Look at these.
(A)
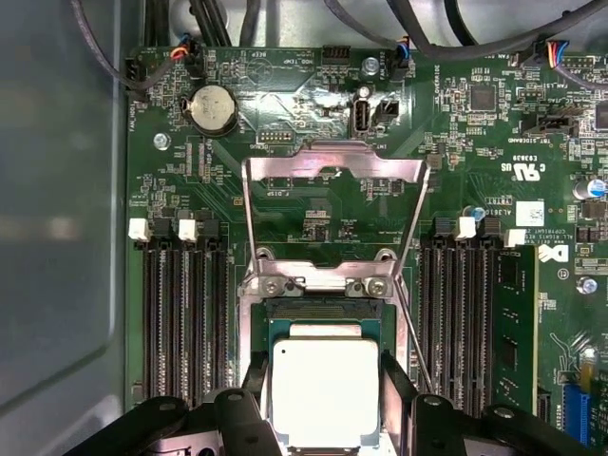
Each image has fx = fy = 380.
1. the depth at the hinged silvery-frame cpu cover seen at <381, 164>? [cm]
16.9 centimetres
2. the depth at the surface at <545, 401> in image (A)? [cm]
16.2 centimetres
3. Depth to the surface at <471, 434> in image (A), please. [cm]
10.0 centimetres
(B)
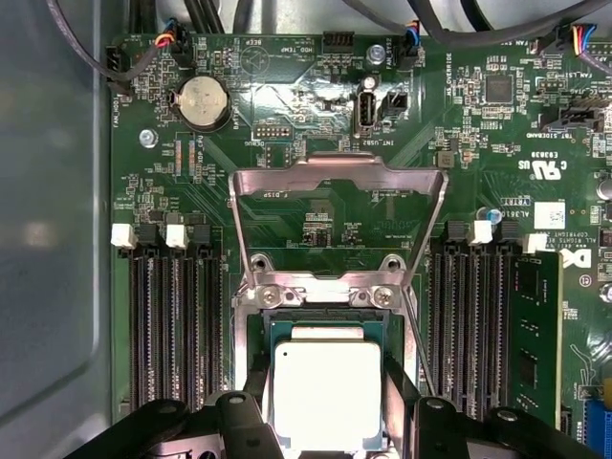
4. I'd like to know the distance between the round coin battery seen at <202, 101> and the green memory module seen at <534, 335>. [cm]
15.6 centimetres
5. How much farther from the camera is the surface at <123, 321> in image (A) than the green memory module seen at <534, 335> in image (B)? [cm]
3.0 centimetres
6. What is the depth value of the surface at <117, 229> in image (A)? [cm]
16.5 centimetres
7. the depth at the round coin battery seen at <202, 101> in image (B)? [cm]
15.2 centimetres
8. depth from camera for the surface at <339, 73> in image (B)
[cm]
15.7 centimetres
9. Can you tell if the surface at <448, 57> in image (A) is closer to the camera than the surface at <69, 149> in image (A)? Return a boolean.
false
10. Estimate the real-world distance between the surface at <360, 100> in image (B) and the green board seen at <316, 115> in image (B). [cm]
2.0 centimetres
